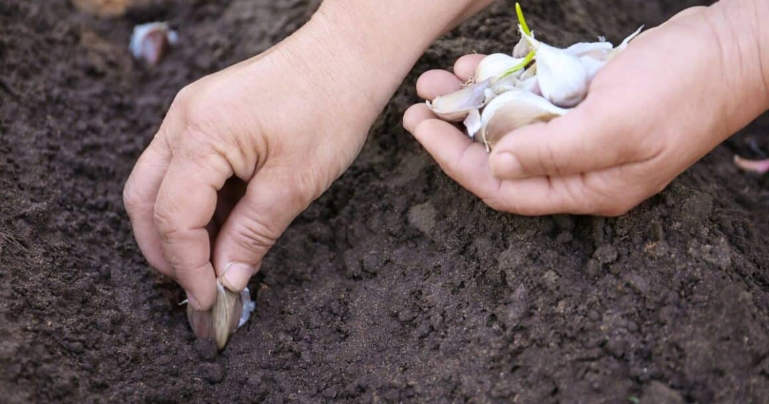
How long is the garlic clove at (x=514, y=115) from one end to the other? Report lengths in inches. Leave out the unit.
1.3
